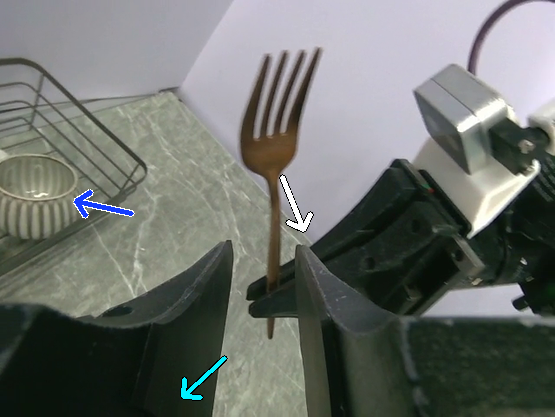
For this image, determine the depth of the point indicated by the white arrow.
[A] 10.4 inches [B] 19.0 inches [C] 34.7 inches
[C]
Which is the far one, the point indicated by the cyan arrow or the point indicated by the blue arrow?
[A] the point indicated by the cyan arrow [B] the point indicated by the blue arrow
[B]
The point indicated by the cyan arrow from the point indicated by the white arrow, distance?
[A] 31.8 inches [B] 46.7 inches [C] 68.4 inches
[A]
